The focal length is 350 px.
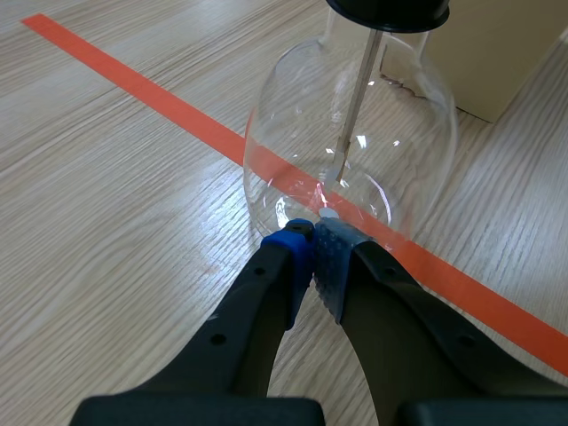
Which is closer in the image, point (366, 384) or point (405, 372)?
point (405, 372)

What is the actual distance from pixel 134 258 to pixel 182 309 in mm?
39

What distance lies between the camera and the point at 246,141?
221 millimetres

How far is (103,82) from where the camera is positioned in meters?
0.257

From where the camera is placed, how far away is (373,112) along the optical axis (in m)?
0.136

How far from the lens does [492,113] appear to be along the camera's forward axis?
253 mm

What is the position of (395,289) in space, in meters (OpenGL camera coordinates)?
(0.026, -0.017, -0.083)

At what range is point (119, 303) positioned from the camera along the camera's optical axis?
0.551 feet

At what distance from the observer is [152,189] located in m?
0.205

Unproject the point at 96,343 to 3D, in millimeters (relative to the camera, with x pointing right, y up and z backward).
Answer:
(-87, -56, -157)

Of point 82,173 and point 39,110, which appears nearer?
point 82,173

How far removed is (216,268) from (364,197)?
0.093 m

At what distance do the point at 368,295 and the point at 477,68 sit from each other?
0.720ft

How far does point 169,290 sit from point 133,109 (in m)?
0.141

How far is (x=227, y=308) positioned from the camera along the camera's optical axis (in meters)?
0.077

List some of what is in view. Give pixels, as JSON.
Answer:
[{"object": "metal rod", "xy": [355, 98]}]

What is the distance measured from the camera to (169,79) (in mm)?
264

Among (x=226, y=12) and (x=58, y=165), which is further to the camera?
(x=226, y=12)
